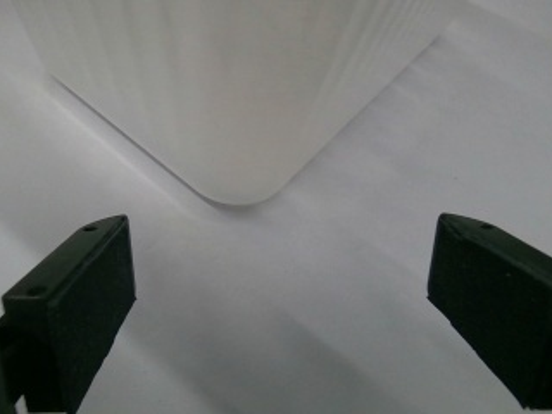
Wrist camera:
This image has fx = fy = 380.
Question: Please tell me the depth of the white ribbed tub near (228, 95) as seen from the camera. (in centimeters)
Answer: Around 9.5 cm

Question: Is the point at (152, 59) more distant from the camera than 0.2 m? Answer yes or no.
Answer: No

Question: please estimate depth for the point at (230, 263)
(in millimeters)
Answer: Around 137 mm

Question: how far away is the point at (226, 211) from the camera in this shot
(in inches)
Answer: Around 5.8 in

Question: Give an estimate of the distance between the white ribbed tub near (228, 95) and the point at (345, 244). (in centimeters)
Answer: Around 8.2 cm

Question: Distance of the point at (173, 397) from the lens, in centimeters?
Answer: Around 10.9 cm

